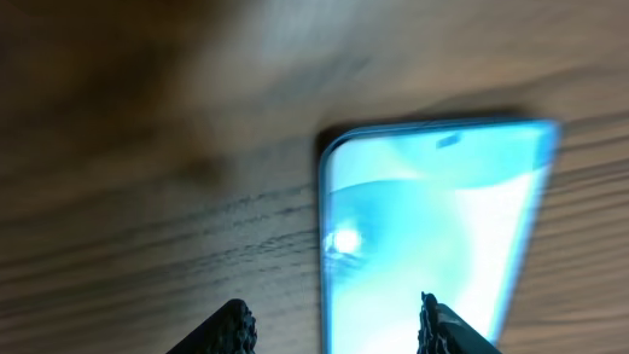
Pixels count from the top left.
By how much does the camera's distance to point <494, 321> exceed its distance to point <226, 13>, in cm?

7.6 cm

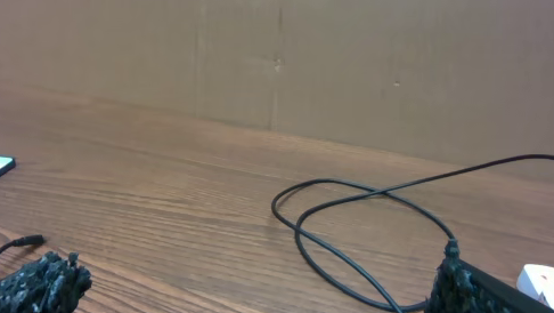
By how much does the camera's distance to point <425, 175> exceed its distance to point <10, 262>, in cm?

22.7 cm

